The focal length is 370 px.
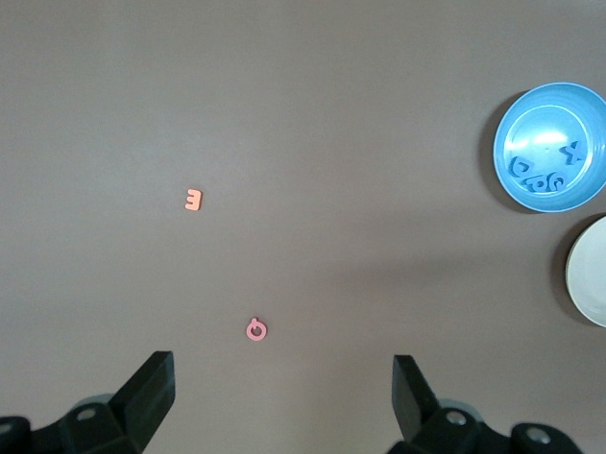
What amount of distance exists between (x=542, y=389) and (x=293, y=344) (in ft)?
1.456

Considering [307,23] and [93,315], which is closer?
[307,23]

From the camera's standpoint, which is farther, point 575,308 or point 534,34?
point 575,308

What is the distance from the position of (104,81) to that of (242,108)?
21.8 centimetres

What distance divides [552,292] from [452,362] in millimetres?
206

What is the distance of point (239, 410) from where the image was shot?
2.093 ft

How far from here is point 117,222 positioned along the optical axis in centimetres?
60.2

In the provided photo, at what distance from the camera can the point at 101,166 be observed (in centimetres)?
59.2

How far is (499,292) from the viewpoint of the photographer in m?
0.619

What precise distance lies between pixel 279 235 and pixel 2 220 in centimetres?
44.7

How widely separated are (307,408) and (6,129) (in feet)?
2.187

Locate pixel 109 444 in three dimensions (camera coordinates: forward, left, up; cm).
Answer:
(8.8, 4.6, -5.2)

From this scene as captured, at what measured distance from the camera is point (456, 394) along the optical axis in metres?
0.637

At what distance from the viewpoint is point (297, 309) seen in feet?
2.032

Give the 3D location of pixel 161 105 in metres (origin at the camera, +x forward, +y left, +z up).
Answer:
(0.583, 0.220, 0.190)

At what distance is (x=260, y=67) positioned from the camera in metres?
0.578

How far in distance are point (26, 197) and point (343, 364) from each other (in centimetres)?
58.5

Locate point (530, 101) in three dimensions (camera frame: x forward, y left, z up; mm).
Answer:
(574, -355, 196)

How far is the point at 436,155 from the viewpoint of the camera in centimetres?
59.4

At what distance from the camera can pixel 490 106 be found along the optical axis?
58.7 centimetres
